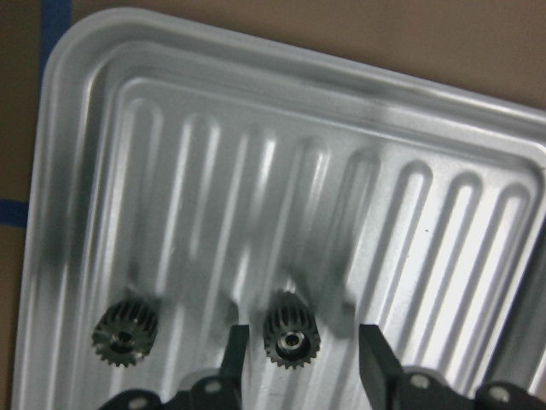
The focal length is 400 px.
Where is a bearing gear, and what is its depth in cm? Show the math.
Pixel: (125, 330)
Opposite edges: (101, 316), (150, 348)
Span in pixels = √((150 − 101)² + (348 − 316)²) = 59 px
True span ≈ 2.1 cm
Depth = focal length × true span ÷ span in pixels = 400 × 2.1 ÷ 59 = 14.2 cm
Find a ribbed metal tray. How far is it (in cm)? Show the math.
Pixel: (220, 168)
Opposite edges: (31, 204), (529, 252)
Span in pixels = √((529 − 31)² + (252 − 204)²) = 500 px
True span ≈ 18.7 cm
Depth = focal length × true span ÷ span in pixels = 400 × 18.7 ÷ 500 = 15.0 cm
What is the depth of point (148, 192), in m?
0.146
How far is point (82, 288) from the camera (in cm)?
15.2
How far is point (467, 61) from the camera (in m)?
0.143
